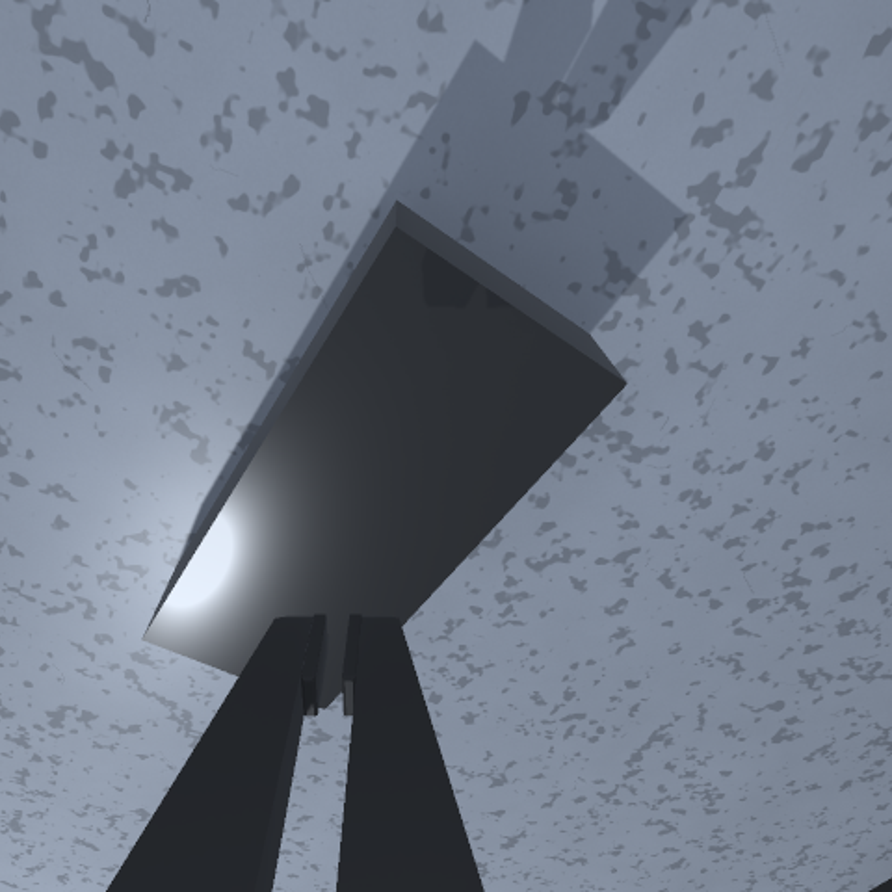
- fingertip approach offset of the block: 4.2cm
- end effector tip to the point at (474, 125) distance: 10.3cm
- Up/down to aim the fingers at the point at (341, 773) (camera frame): down
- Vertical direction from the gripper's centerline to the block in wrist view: up
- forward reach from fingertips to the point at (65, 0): 5.8cm
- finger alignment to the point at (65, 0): left by 5.2cm, up by 10.0cm
